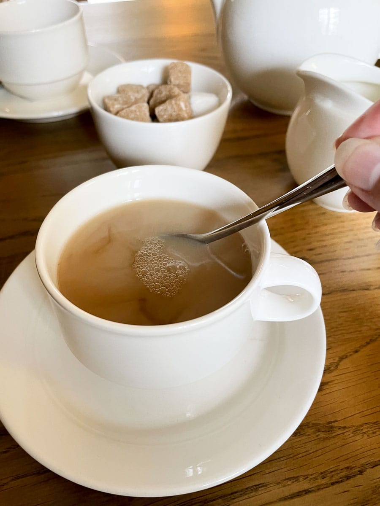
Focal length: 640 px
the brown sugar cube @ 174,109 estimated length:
2cm.
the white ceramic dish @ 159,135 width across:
8cm.
